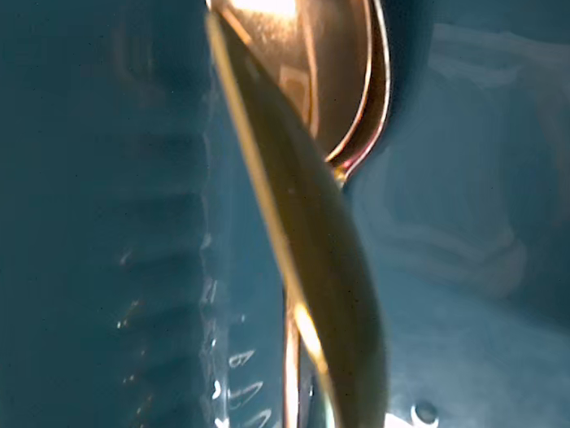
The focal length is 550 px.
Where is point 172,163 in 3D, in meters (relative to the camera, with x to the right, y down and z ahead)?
(-0.030, -0.012, 0.146)

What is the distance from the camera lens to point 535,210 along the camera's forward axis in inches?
4.18

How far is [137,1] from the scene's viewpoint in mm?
125

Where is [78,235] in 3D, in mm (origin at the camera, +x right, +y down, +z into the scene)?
(-49, 5, 132)

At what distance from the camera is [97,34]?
12.2 centimetres

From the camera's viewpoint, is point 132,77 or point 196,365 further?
point 196,365

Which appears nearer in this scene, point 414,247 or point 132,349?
point 414,247

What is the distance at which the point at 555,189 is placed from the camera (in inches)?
4.08

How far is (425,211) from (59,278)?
86 millimetres

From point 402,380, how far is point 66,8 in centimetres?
10.8

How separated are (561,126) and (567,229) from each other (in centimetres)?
1.8

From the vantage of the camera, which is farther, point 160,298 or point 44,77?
point 160,298

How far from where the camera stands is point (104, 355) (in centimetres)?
14.3

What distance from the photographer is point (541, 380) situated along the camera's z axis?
11.1cm

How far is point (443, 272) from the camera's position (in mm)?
120

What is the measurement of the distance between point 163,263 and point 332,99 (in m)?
0.068

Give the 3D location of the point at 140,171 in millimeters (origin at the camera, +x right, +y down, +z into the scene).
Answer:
(-36, -10, 140)

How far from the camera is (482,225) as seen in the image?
4.45 inches

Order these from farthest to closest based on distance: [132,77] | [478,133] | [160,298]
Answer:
1. [160,298]
2. [132,77]
3. [478,133]

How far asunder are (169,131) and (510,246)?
8.7cm

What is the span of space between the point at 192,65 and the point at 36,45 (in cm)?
3.8

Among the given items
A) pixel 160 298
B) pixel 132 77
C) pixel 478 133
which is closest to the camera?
pixel 478 133

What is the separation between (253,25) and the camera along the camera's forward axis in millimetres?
114
